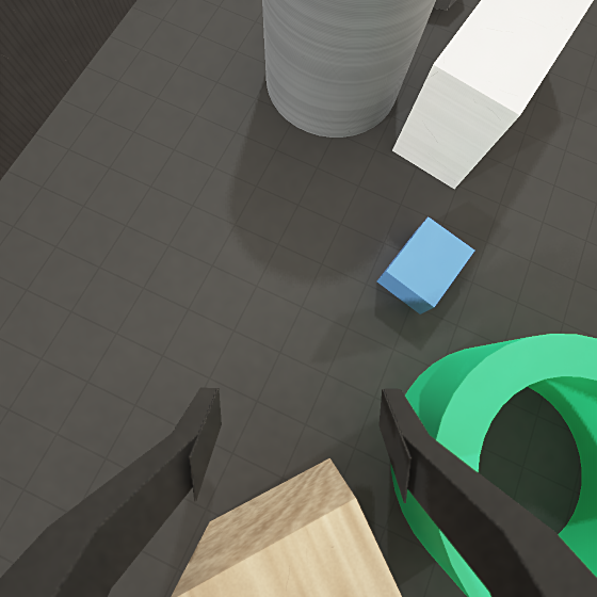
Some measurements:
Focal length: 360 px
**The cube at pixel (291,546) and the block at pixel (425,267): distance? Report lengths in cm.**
Close to 13cm.

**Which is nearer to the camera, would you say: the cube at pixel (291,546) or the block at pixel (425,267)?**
Pretty sure it's the cube.

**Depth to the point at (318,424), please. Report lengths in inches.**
Somewhere near 7in.

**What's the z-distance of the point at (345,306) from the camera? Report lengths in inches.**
7in, roughly.

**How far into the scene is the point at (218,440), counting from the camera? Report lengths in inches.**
6in.

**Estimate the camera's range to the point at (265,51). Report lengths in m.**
0.19m, roughly.

